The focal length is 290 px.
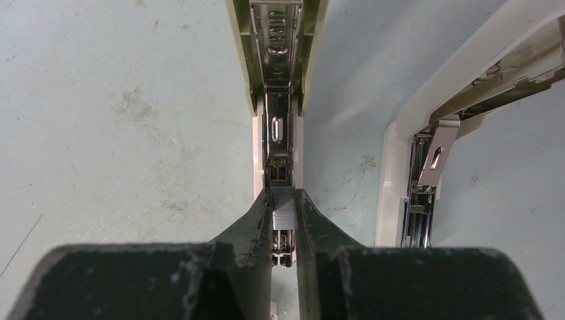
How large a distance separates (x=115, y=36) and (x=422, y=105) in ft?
0.571

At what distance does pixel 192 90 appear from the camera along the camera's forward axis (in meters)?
0.173

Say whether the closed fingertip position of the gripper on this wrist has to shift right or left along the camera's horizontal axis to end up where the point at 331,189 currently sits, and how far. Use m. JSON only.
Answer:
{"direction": "right", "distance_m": 0.030}

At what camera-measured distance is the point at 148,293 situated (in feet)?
0.102

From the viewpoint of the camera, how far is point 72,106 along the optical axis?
0.568ft

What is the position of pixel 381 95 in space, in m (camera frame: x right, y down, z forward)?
(0.059, -0.040, 0.176)

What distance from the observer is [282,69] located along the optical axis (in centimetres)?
11.0

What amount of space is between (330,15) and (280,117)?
0.079 meters

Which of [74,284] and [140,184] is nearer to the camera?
[74,284]

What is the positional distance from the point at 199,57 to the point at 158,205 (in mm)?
96

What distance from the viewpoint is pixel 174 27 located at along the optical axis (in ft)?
0.551

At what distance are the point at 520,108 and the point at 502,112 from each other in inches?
0.44

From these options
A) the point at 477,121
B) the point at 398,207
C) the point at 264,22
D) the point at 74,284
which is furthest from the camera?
the point at 398,207

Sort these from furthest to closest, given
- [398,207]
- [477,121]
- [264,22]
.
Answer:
1. [398,207]
2. [477,121]
3. [264,22]

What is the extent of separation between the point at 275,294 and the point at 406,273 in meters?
0.179

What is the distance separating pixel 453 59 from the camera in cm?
10.8

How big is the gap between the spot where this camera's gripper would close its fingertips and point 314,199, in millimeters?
40

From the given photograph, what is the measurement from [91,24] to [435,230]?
0.249 meters

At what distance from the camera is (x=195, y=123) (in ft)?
0.578

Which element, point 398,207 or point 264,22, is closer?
point 264,22

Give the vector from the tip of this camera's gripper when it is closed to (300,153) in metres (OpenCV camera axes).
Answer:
(0.009, -0.022, 0.005)

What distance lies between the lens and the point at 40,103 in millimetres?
173

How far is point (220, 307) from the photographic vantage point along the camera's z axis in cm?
4.6

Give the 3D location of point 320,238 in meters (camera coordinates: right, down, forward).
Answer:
(0.010, 0.023, 0.083)

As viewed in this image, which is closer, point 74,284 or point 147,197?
point 74,284

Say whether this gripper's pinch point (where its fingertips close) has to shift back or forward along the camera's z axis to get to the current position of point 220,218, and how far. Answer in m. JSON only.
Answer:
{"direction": "forward", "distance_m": 0.036}

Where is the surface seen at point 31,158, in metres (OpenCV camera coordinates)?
(-0.158, -0.001, 0.177)
